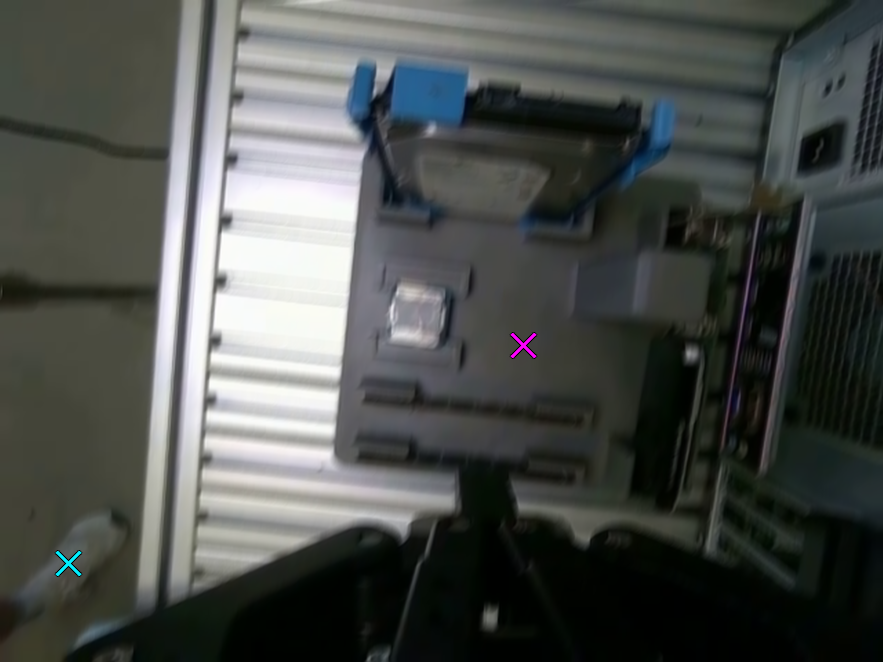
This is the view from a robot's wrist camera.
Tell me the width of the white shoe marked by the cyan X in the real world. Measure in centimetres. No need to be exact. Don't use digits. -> nine centimetres
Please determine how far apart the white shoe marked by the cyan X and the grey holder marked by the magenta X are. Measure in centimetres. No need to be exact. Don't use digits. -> one hundred nineteen centimetres
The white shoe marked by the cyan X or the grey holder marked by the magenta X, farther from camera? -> the white shoe
